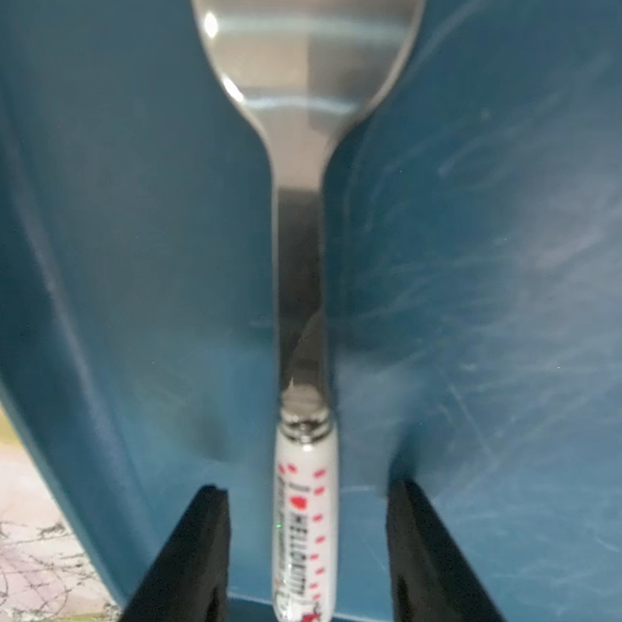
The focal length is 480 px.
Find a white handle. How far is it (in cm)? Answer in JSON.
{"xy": [305, 462], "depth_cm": 8.2}
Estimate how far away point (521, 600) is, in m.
0.12
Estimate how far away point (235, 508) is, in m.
0.12
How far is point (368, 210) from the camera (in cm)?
6.3
